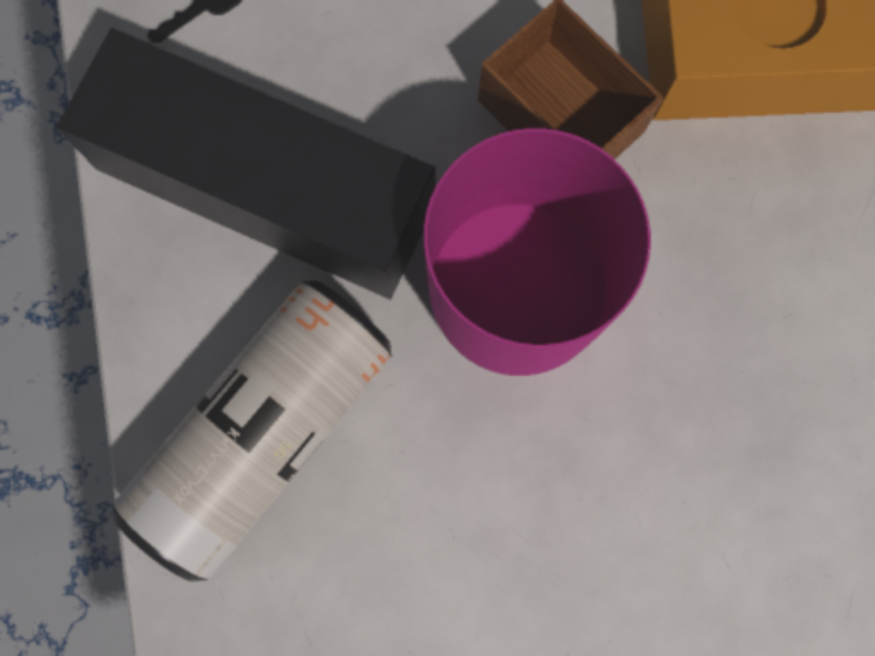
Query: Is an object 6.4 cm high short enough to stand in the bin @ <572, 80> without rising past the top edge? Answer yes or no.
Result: no
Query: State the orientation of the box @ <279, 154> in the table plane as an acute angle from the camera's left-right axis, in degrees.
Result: 24
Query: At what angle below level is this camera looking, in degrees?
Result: 79
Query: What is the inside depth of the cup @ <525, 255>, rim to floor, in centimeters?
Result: 8.9
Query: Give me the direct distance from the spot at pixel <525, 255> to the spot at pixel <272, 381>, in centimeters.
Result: 14.1
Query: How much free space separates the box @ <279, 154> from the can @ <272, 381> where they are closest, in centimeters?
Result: 1.2
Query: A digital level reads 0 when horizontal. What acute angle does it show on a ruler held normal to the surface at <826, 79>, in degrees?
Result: 1
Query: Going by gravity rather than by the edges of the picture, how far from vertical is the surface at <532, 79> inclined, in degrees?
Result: 90
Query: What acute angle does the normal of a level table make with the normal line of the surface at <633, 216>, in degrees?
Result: 89
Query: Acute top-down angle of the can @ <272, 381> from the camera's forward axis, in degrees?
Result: 37
